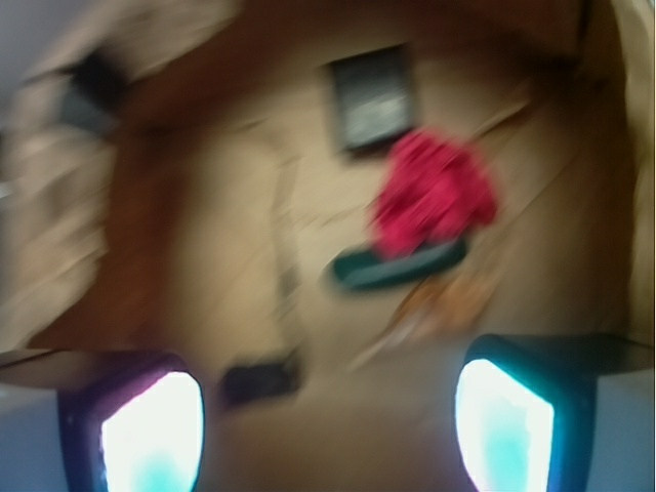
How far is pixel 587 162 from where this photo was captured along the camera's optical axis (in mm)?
152

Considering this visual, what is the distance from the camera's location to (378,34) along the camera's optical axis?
17.6 centimetres

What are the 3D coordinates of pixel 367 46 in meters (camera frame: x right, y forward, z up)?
(0.030, 0.180, 0.111)

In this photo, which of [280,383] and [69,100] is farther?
[280,383]

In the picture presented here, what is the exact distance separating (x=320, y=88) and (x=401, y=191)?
0.265 feet

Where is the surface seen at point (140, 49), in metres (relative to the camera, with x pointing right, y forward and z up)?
(-0.074, 0.140, 0.088)

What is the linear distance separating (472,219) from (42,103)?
7.67 inches

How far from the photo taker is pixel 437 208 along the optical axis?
0.512 feet

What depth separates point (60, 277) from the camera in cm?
13.2

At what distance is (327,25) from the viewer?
17.8 cm

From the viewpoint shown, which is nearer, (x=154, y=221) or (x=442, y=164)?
(x=442, y=164)

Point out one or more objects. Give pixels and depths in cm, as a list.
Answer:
- red blob (436, 201): 15.5 cm

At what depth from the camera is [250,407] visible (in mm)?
204

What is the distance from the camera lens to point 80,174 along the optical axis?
0.136 metres

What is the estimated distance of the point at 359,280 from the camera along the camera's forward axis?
0.176 m

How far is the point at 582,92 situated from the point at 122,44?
21.1 centimetres

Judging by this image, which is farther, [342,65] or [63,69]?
[342,65]
